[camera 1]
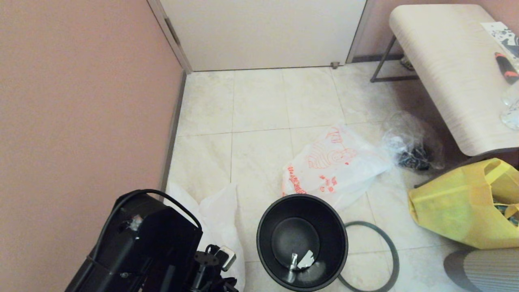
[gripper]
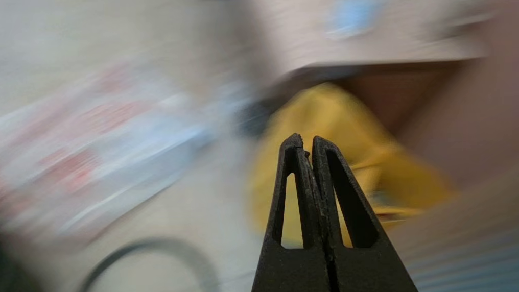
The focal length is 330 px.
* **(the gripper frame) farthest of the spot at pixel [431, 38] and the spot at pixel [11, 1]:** The spot at pixel [11, 1]
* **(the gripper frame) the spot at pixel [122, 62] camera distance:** 0.918 meters
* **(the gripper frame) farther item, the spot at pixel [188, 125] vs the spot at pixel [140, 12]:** The spot at pixel [140, 12]
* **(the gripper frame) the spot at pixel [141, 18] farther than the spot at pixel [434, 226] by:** 0.673 meters
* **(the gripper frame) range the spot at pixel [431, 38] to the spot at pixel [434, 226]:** 0.427 meters
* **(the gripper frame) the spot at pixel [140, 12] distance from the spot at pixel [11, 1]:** 0.313 meters
